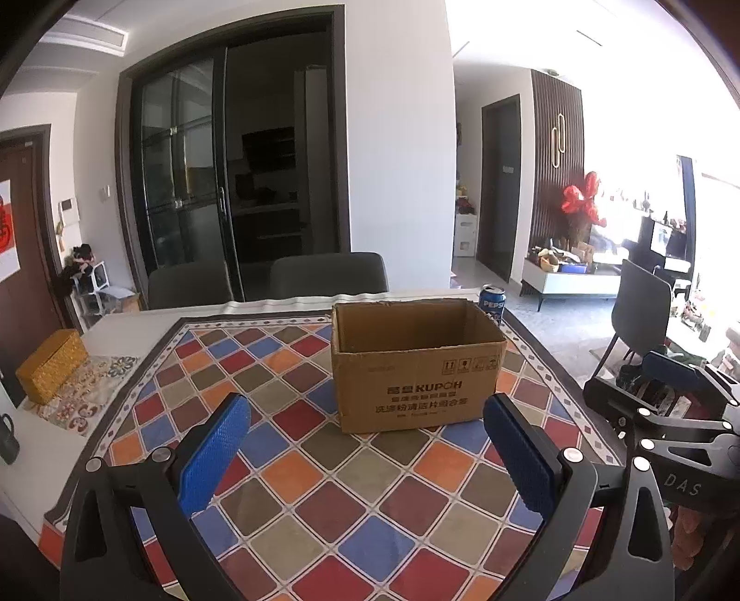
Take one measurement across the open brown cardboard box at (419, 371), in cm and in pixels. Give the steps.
True span ≈ 20.4 cm
Opposite edges: (417, 299), (422, 429)
Span in the image = √((422 - 417)² + (429 - 299)²) = 130 px
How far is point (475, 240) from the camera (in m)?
3.495
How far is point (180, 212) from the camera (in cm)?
144.7
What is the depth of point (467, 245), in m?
3.531
